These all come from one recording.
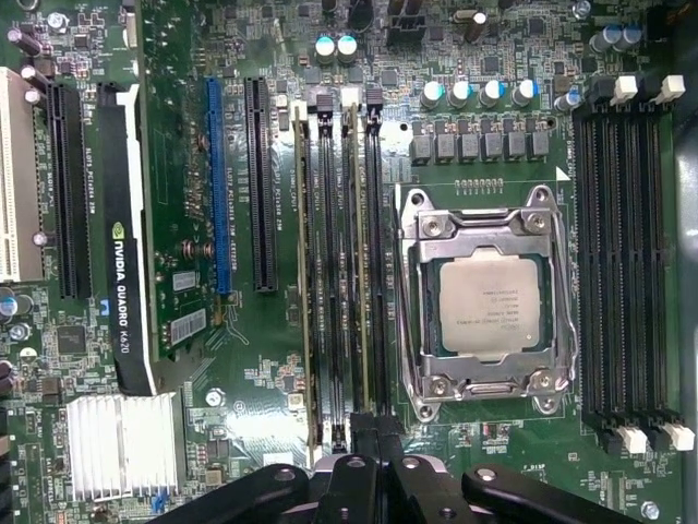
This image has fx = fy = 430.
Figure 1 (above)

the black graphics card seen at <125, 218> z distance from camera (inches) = 4.7
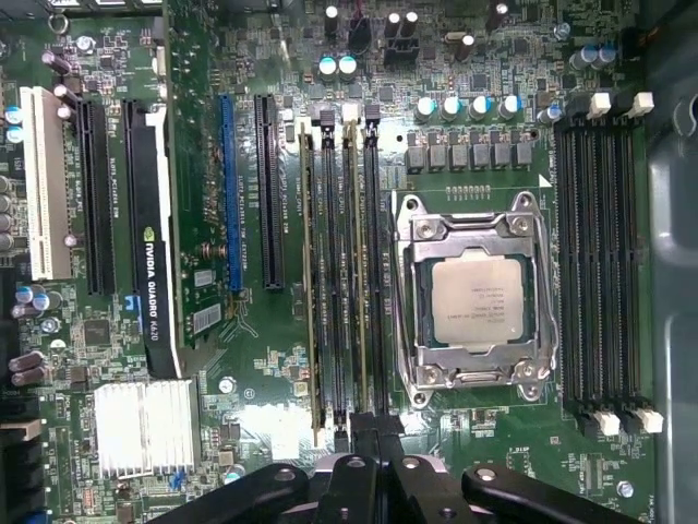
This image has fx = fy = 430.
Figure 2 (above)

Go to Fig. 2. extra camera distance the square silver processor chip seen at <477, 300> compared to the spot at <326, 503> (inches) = 4.4
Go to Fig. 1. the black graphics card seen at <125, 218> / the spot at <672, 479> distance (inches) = 9.9
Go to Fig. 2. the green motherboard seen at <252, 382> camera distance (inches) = 8.2
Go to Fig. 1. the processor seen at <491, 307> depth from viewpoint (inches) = 7.3
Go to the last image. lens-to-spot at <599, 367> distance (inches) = 8.2
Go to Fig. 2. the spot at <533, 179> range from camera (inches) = 8.3
